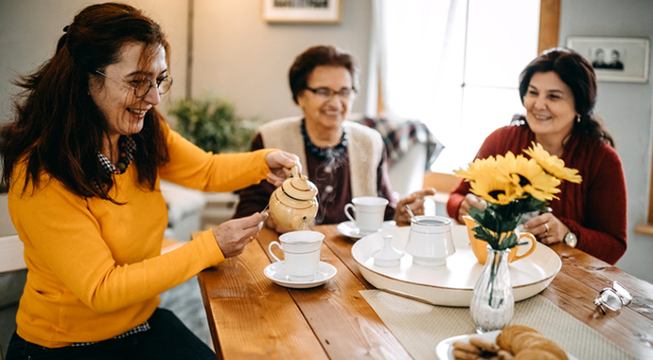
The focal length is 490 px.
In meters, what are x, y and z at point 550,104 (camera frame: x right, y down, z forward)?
(0.83, -0.28, 1.81)

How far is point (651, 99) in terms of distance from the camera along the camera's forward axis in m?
2.33

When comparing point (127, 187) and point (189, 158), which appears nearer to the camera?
point (127, 187)

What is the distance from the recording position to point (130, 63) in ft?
3.94

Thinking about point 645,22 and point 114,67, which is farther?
point 645,22

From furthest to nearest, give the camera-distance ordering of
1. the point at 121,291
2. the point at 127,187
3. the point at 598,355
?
the point at 127,187
the point at 121,291
the point at 598,355

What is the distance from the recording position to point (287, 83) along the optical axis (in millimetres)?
3697

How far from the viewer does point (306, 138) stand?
2121 millimetres

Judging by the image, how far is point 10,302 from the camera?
1458 millimetres

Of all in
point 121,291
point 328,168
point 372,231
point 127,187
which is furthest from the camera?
point 328,168

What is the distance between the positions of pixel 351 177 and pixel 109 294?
4.01 ft

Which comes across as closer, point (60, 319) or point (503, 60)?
point (60, 319)

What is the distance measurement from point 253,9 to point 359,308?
309 centimetres

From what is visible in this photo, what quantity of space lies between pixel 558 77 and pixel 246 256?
1.31m

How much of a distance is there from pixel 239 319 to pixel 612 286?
2.82 ft

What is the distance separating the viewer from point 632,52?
233cm

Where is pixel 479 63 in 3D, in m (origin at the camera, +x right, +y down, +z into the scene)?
(0.89, -0.67, 2.82)

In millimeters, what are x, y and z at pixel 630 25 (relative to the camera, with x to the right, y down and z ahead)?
(1464, -745, 2340)

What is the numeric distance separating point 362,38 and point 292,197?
261 cm

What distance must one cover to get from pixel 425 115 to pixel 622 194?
153 cm

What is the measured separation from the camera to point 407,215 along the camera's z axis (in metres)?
1.74

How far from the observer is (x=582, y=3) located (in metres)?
2.41

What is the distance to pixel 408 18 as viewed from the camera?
311 centimetres
